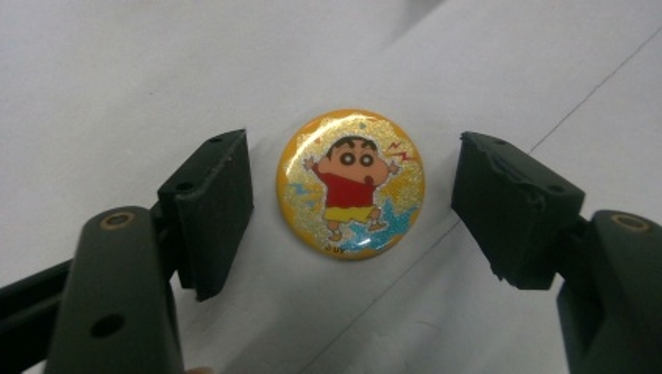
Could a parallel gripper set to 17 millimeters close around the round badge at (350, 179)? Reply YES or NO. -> NO.
